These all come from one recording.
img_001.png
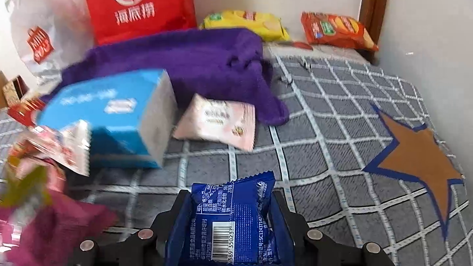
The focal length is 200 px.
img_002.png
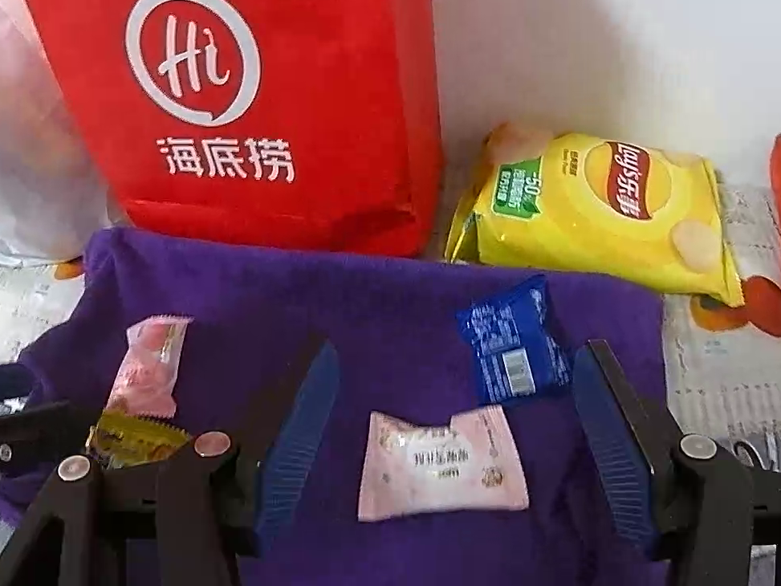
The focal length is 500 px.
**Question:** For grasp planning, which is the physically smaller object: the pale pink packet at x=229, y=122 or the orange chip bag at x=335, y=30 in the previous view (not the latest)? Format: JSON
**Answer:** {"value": "pale pink packet"}

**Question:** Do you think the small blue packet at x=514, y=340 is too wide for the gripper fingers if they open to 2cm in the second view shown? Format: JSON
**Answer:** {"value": true}

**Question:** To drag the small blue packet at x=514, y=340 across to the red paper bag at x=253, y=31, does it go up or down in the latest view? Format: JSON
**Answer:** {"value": "up"}

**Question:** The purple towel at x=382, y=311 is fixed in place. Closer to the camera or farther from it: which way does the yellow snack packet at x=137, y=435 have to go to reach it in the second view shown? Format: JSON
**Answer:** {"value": "farther"}

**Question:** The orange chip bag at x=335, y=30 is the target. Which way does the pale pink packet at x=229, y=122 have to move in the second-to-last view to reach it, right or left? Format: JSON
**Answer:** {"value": "right"}

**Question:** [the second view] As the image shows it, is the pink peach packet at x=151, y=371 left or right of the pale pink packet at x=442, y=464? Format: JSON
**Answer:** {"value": "left"}

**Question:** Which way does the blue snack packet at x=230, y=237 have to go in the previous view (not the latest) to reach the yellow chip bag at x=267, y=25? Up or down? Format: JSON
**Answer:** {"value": "up"}

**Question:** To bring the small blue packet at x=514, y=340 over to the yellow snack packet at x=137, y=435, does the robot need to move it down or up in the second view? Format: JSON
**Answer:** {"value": "down"}

